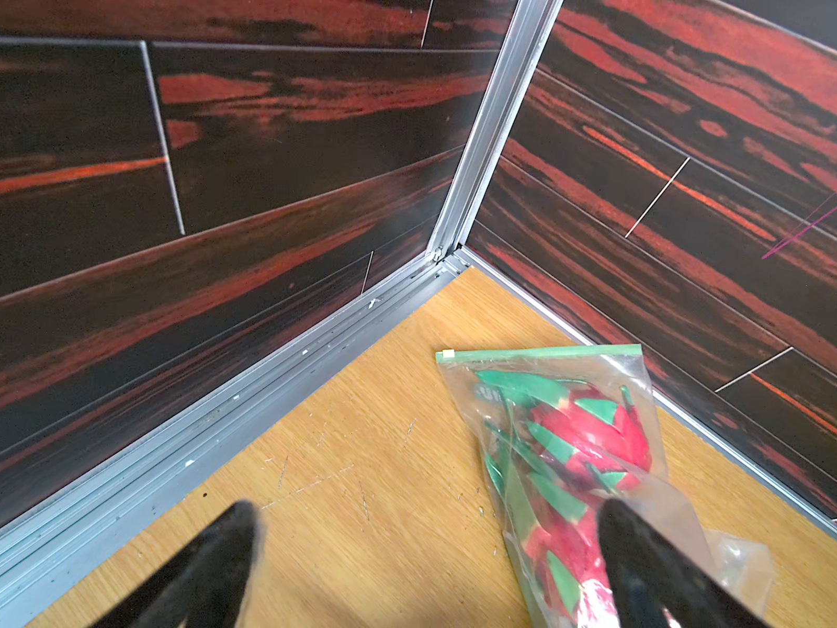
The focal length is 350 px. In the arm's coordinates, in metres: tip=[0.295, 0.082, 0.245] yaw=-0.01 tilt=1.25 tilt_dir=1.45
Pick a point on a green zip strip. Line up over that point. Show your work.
Green zip strip: pixel (457, 356)
Where the gripper would land: (318, 620)
Offset right in the picture: about 0.118 m
Offset up in the picture: about 0.233 m
Picture right, in the arm's axes = (cos(yaw), sin(yaw)) = (cos(-0.01), sin(-0.01)) = (1.000, -0.010)
Picture up, in the arm's axes = (-sin(yaw), cos(yaw)) = (0.010, 1.000)
Move = offset right * picture right + offset up * picture up = 0.118 * (1.000, -0.010) + 0.233 * (0.010, 1.000) = (0.120, 0.232) m
Target = tip + move = (0.295, 0.082) + (0.120, 0.232) = (0.415, 0.314) m
Length of the move = sqrt(0.120^2 + 0.232^2) = 0.261 m
Lined up already (within 0.02 m)? 0.261 >= 0.02, so no
